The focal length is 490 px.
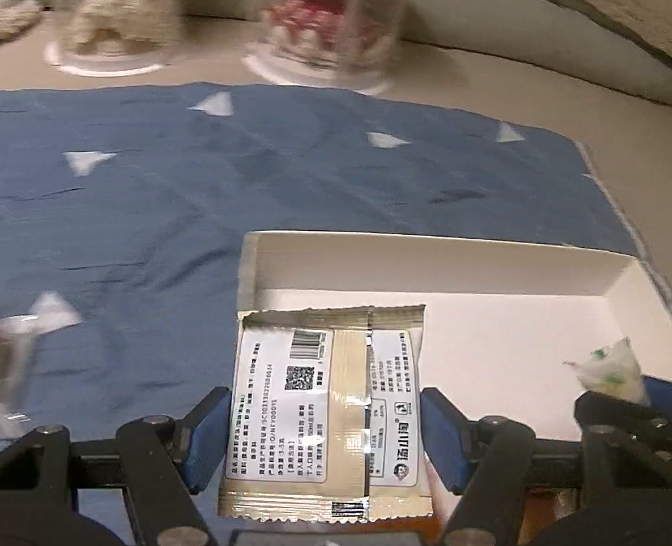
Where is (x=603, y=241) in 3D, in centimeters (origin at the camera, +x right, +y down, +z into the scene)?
(28.3, -3.4, 45.9)

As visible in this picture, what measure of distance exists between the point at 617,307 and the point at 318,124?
32.9 cm

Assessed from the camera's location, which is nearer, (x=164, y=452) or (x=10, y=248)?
(x=164, y=452)

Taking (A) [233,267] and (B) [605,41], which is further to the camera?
(B) [605,41]

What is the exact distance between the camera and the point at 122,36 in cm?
50.2

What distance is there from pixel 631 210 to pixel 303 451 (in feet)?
1.944

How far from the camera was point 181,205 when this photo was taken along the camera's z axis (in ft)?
1.170

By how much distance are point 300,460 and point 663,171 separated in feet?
2.654

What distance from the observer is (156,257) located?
0.323 m

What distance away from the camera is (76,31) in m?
0.480

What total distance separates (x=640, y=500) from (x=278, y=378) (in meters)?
0.103

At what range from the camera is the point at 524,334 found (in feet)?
1.142

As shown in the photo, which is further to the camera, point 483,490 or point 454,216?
point 454,216

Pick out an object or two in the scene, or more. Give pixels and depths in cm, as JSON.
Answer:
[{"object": "beige snack packet", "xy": [321, 409], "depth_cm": 13.3}]

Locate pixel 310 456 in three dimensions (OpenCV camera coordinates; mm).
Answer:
(-7, 49, 124)

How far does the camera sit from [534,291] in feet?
1.233

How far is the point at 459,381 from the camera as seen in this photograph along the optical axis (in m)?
0.308

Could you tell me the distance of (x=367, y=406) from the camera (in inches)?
5.25
